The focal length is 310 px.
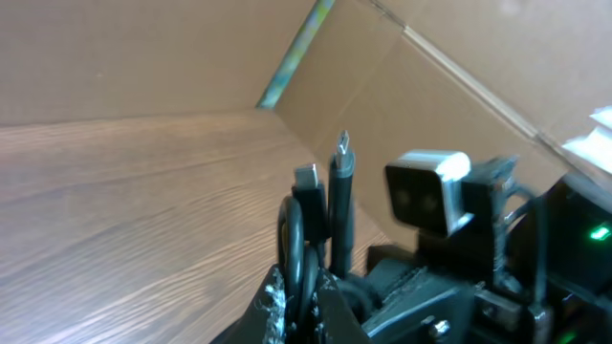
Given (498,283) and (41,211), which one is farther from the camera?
(41,211)

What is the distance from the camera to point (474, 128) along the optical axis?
2.294 feet

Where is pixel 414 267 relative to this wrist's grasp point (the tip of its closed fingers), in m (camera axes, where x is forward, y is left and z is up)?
(0.083, -0.063, -0.021)

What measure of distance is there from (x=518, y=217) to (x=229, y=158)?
661mm

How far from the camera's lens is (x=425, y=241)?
196 millimetres

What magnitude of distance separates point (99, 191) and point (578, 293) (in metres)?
0.632

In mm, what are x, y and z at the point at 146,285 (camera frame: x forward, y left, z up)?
(474, 246, -174)

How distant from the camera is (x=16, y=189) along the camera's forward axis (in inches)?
18.53

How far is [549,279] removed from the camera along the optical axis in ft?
0.625

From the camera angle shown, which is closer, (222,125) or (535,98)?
(535,98)

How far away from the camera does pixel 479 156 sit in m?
0.703

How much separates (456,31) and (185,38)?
586mm

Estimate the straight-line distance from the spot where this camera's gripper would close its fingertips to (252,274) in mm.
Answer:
521

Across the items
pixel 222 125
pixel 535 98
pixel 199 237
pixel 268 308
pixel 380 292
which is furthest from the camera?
pixel 222 125

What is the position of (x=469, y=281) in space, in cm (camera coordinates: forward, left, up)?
(16.7, -8.8, -5.9)

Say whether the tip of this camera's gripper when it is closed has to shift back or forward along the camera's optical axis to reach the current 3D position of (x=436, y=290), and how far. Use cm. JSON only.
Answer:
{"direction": "forward", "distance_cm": 5.8}

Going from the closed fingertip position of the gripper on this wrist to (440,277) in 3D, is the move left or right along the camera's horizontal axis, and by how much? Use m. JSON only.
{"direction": "right", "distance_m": 0.072}

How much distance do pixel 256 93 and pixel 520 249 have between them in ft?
2.815

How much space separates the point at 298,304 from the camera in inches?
3.21

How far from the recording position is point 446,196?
160 mm

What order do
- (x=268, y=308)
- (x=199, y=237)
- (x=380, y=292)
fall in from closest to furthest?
(x=268, y=308) → (x=380, y=292) → (x=199, y=237)

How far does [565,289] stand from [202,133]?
0.751m

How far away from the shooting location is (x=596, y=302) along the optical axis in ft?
0.597

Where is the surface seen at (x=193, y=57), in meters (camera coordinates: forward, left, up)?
(0.697, 0.256, 0.258)

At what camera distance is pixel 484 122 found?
685mm

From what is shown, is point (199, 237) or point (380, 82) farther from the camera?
point (380, 82)

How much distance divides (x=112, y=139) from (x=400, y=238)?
74.4 cm
